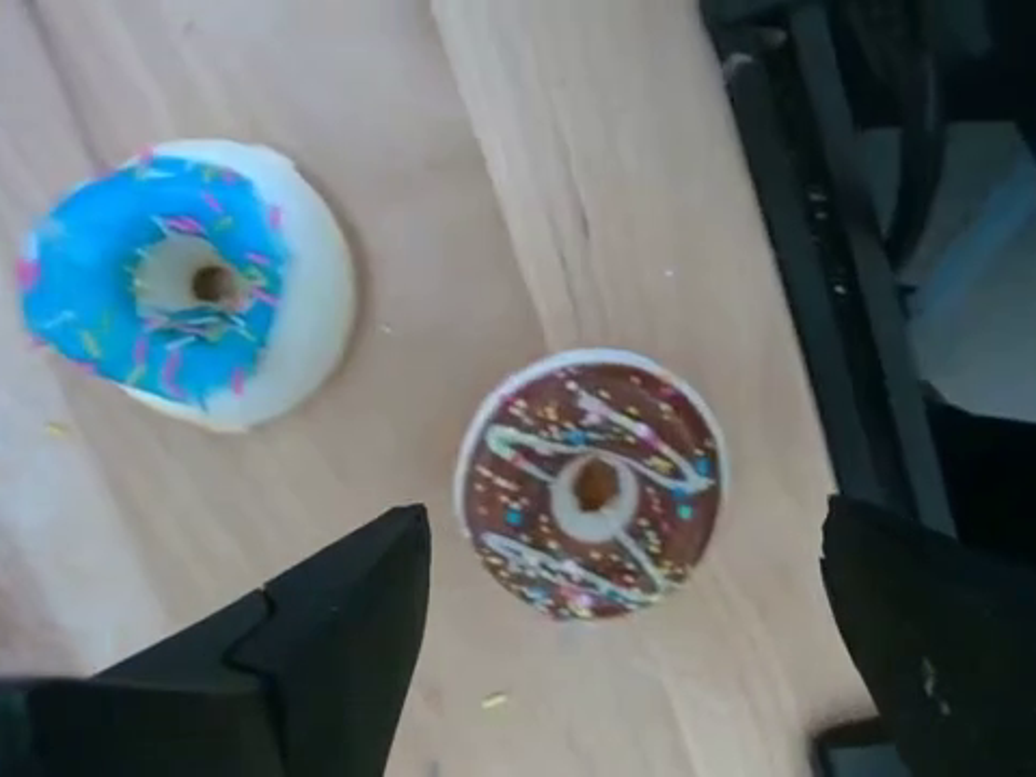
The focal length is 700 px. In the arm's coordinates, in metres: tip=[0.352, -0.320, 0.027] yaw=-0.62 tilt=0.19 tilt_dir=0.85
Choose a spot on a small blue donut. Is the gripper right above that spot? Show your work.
Small blue donut: at (184, 281)
Going straight down, the gripper lands at: (614, 499)
Offset right in the picture ≈ -0.076 m
Offset up in the picture ≈ 0.038 m
Picture right, in the arm's axes = (cos(yaw), sin(yaw)) = (cos(-0.62), sin(-0.62)) = (0.814, -0.581)
Picture up, in the arm's axes = (-sin(yaw), cos(yaw)) = (0.581, 0.814)
Move = offset right · picture right + offset up · picture up = -0.076 · (0.814, -0.581) + 0.038 · (0.581, 0.814) = (-0.040, 0.075) m
Goal = tip + move = (0.352, -0.320) + (-0.040, 0.075) = (0.312, -0.245) m
Length of the move = √((-0.040)² + 0.075²) = 0.085 m
Lined up (within 0.02 m)? 0.085 ≥ 0.02, so no
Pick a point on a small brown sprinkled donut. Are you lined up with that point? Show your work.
Small brown sprinkled donut: at (590, 486)
Going straight down, the gripper lands at: (614, 499)
Offset right in the picture ≈ -0.005 m
Offset up in the picture ≈ 0.003 m
Picture right, in the arm's axes = (cos(yaw), sin(yaw)) = (cos(-0.62), sin(-0.62)) = (0.814, -0.581)
Picture up, in the arm's axes = (-sin(yaw), cos(yaw)) = (0.581, 0.814)
Move = offset right · picture right + offset up · picture up = -0.005 · (0.814, -0.581) + 0.003 · (0.581, 0.814) = (-0.002, 0.005) m
Goal = tip + move = (0.352, -0.320) + (-0.002, 0.005) = (0.350, -0.315) m
Length of the move = √((-0.002)² + 0.005²) = 0.005 m
Lined up (within 0.02 m)? 0.005 < 0.02, so yes
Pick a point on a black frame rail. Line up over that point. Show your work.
Black frame rail: at (842, 281)
Going straight down, the gripper lands at: (614, 499)
Offset right in the picture ≈ 0.044 m
Offset up in the picture ≈ 0.036 m
Picture right, in the arm's axes = (cos(yaw), sin(yaw)) = (cos(-0.62), sin(-0.62)) = (0.814, -0.581)
Picture up, in the arm's axes = (-sin(yaw), cos(yaw)) = (0.581, 0.814)
Move = offset right · picture right + offset up · picture up = 0.044 · (0.814, -0.581) + 0.036 · (0.581, 0.814) = (0.057, 0.004) m
Goal = tip + move = (0.352, -0.320) + (0.057, 0.004) = (0.409, -0.316) m
Length of the move = √(0.057² + 0.004²) = 0.057 m
Lined up before the move (within 0.02 m)? 0.057 ≥ 0.02, so no
